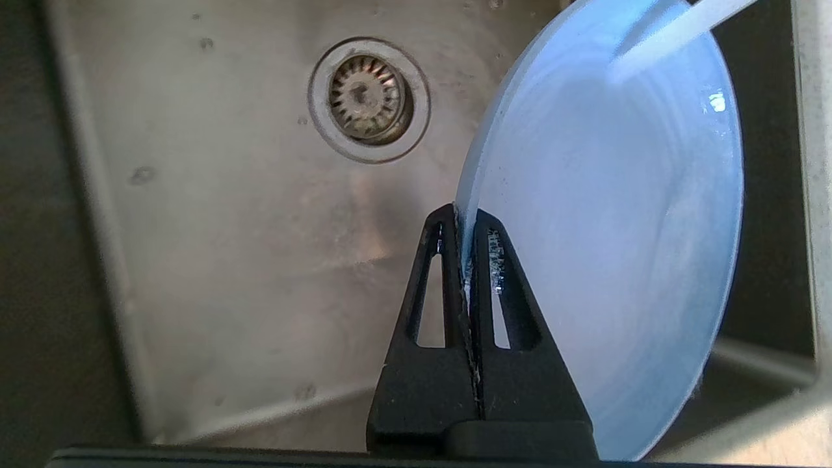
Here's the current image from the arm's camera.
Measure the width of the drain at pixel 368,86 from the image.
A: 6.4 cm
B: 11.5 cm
B

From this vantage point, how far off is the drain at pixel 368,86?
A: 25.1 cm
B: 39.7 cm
B

